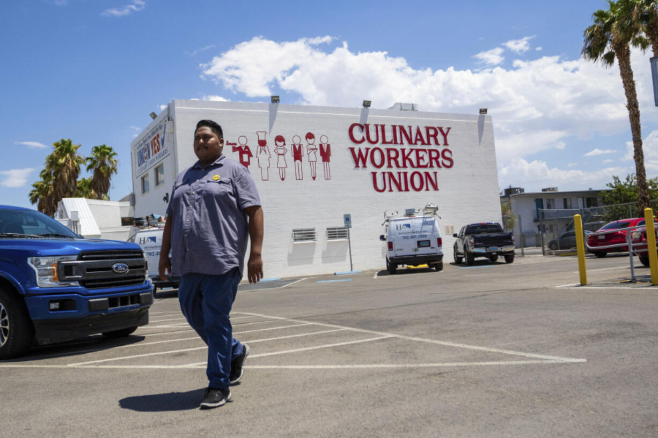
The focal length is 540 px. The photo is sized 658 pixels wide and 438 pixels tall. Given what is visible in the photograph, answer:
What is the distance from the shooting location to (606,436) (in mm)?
2734

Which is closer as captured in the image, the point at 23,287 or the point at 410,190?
the point at 23,287

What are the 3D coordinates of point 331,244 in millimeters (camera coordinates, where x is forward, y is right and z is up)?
(26672, 120, -1255)

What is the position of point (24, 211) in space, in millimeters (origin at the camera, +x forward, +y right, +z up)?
(7332, -4167, 103)

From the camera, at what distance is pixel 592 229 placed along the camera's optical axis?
2795cm

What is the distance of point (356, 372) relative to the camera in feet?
14.4

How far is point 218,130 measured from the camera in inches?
165

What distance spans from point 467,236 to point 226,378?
20.2 meters

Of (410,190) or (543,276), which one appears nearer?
(543,276)

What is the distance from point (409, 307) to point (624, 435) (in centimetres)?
592

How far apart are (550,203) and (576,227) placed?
141 ft

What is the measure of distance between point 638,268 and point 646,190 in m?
13.9

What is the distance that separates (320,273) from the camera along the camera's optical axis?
86.9ft

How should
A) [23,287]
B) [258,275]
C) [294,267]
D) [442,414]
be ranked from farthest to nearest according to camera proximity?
[294,267] > [23,287] > [258,275] > [442,414]

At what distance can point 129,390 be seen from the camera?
4.31 meters

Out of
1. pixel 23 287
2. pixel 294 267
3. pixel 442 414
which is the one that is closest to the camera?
pixel 442 414

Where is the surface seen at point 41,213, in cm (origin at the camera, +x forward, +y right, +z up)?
(757, -406, 8)

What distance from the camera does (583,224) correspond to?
2755cm

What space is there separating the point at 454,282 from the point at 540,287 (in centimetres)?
346

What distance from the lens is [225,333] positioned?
3.76 meters

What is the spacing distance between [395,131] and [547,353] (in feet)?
82.2

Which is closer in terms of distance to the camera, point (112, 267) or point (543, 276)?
point (112, 267)

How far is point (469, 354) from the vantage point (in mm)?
4801
